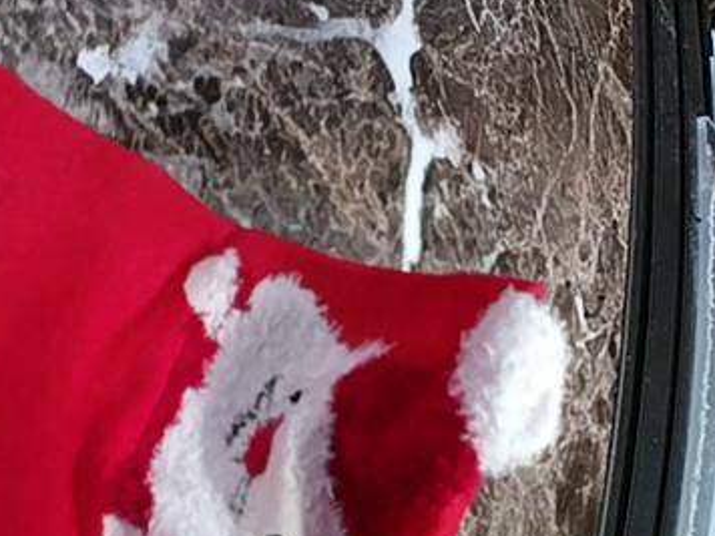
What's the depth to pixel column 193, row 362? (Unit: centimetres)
Roughly 11.0 cm.
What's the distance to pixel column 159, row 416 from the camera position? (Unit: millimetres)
Roughly 105 mm.
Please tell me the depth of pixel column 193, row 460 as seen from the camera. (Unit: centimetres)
Roughly 10.4 cm.
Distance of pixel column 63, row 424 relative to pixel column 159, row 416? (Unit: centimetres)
Roughly 1.6 cm.
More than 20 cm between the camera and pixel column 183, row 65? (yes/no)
No.
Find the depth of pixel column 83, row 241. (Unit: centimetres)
Roughly 10.2 cm.
